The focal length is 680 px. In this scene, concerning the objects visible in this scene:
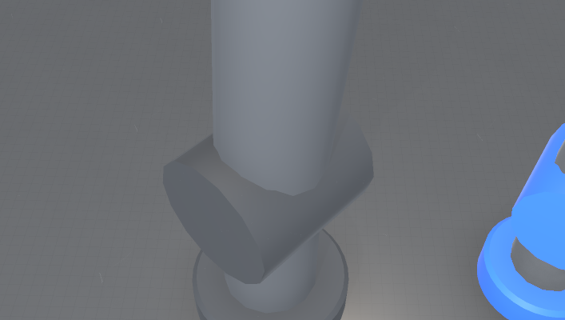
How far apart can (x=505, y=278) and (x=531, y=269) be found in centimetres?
2.4

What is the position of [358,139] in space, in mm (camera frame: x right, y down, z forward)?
(52, -14, 468)

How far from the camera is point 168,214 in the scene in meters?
0.664

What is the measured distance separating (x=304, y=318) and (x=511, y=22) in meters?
0.514

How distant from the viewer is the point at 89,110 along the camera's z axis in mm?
755

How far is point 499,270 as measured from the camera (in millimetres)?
582

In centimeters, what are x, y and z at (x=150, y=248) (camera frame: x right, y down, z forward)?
(-12.3, 8.2, 63.8)

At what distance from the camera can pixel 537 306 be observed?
560 mm

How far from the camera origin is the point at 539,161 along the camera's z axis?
0.531m

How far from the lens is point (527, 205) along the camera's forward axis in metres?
0.497

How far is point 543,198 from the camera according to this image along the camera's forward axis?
1.587 ft

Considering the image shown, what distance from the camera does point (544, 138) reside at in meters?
0.733

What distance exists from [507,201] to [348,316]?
0.693 feet

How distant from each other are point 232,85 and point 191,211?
0.445ft

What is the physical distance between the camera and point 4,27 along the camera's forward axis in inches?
33.38

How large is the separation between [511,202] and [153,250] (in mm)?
353

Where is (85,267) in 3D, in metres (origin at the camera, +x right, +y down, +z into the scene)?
(-0.179, 0.098, 0.624)
